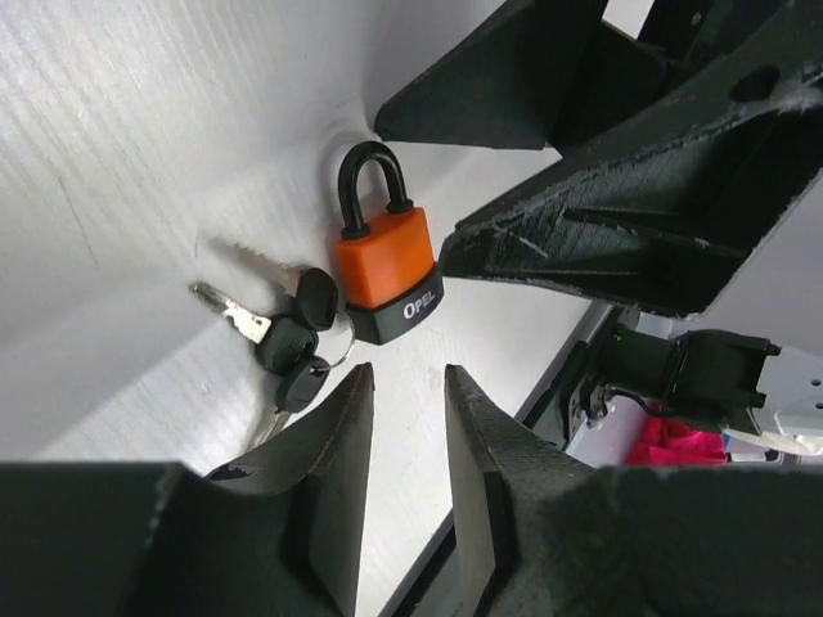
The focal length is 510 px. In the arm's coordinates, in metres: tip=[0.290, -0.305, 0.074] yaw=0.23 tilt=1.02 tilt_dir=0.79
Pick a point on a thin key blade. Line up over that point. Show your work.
Thin key blade: pixel (250, 324)
Where the gripper would land: (295, 332)
Error right in the picture ≈ -0.013 m
Error up in the picture ≈ 0.006 m
Picture right, in the arm's axes = (cos(yaw), sin(yaw)) = (cos(0.23), sin(0.23)) = (0.974, 0.228)
Picture up, in the arm's axes = (-sin(yaw), cos(yaw)) = (-0.228, 0.974)
Move = error right × picture right + error up × picture up = -0.013 × (0.974, 0.228) + 0.006 × (-0.228, 0.974) = (-0.014, 0.003) m
New position = tip + move = (0.290, -0.305) + (-0.014, 0.003) = (0.276, -0.302) m
Distance to move = √((-0.014)² + 0.003²) = 0.014 m
Lined up to begin with (within 0.02 m)? 0.014 < 0.02, so yes
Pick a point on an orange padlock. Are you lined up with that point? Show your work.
Orange padlock: pixel (392, 282)
Where the gripper would land: (295, 332)
Error right in the picture ≈ 0.037 m
Error up in the picture ≈ 0.010 m
Picture right, in the arm's axes = (cos(yaw), sin(yaw)) = (cos(0.23), sin(0.23)) = (0.974, 0.228)
Picture up, in the arm's axes = (-sin(yaw), cos(yaw)) = (-0.228, 0.974)
Move = error right × picture right + error up × picture up = 0.037 × (0.974, 0.228) + 0.010 × (-0.228, 0.974) = (0.034, 0.018) m
New position = tip + move = (0.290, -0.305) + (0.034, 0.018) = (0.324, -0.287) m
Distance to move = √(0.034² + 0.018²) = 0.038 m
Lined up (within 0.02 m)? 0.038 ≥ 0.02, so no
